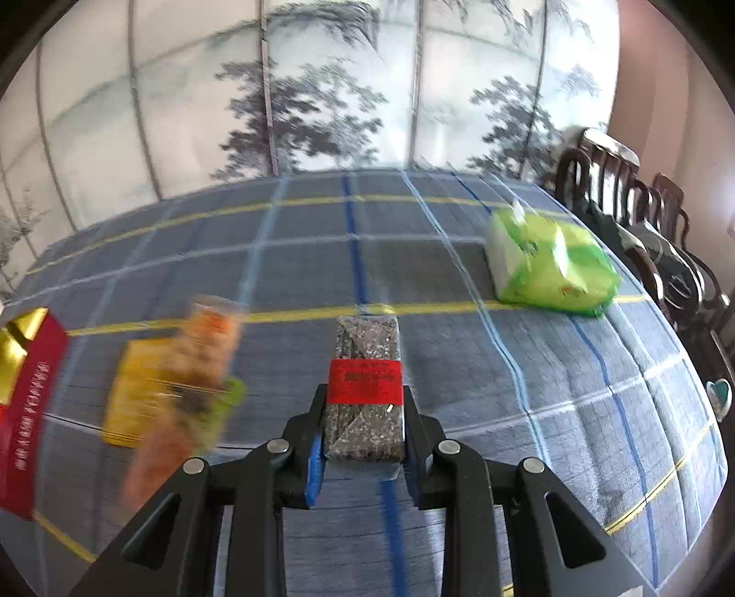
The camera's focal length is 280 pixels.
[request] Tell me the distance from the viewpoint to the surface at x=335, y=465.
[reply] ~3.5 in
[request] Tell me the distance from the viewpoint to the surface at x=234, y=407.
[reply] ~6.6 in
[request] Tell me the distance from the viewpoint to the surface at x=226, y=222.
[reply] ~13.3 in
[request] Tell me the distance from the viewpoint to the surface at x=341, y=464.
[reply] ~3.4 in
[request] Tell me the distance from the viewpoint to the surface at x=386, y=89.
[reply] ~27.9 in
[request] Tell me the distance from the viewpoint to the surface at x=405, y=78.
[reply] ~26.8 in
